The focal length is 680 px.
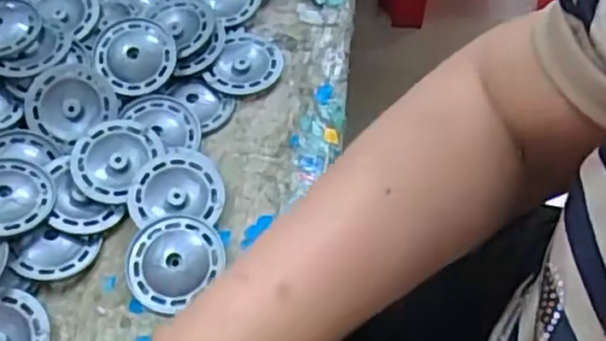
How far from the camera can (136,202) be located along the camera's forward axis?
1.348 ft

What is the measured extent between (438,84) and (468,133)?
2.9cm

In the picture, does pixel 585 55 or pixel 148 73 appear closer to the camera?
pixel 585 55

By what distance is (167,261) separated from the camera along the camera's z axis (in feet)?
1.28

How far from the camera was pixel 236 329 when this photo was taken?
27.4cm

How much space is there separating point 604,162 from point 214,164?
0.24 m

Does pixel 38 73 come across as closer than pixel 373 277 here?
No

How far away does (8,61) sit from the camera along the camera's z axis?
0.44 m

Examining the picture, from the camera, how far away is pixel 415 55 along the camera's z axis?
138.1cm

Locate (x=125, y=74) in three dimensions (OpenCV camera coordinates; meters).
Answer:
(-0.123, -0.066, 0.462)

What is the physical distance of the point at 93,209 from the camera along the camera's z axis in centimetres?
41.3

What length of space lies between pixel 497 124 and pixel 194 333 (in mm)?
162

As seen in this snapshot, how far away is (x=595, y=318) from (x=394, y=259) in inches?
3.50

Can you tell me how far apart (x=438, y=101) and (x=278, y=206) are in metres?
0.14

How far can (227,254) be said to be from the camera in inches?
15.86

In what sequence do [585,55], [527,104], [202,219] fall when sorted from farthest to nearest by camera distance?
[202,219], [527,104], [585,55]

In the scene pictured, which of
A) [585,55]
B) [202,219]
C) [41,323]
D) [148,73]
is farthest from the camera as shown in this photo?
[148,73]

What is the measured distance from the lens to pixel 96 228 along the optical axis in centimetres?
40.6

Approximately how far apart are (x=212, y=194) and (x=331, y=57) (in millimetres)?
147

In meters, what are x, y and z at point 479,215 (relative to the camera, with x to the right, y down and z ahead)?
(0.080, 0.021, 0.321)

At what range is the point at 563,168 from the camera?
12.29 inches

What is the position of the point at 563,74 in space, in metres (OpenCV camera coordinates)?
(0.105, -0.039, 0.285)

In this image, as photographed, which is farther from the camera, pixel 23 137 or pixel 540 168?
pixel 23 137
